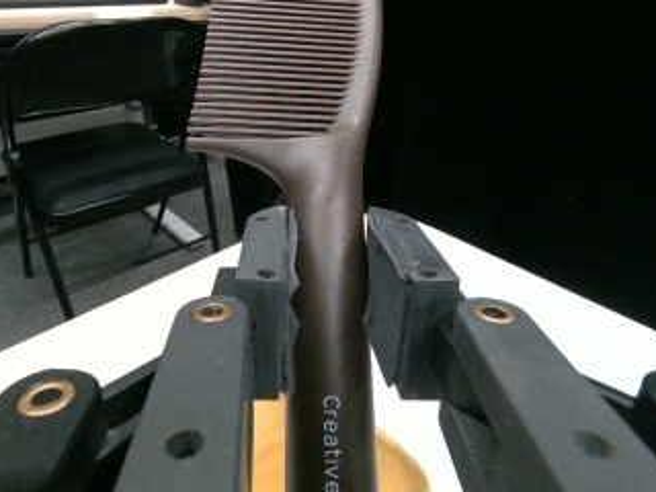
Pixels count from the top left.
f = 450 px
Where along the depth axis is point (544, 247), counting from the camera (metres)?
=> 0.950 metres
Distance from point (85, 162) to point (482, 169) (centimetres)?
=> 90.5 centimetres
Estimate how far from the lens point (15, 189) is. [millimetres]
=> 921 millimetres
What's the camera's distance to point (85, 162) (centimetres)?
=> 100.5 centimetres
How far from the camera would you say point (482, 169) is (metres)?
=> 0.977 metres
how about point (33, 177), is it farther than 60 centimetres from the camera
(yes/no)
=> yes
